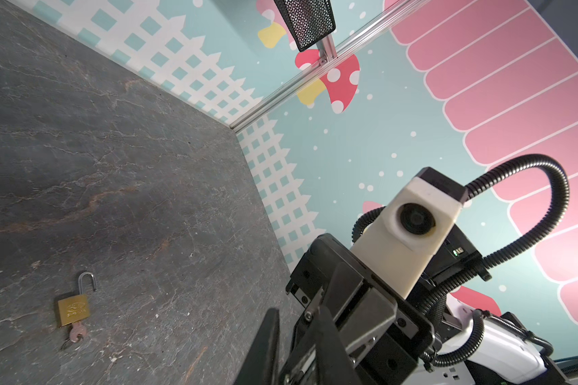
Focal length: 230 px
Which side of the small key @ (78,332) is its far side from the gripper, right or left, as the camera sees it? left
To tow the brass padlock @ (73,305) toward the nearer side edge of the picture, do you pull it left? yes
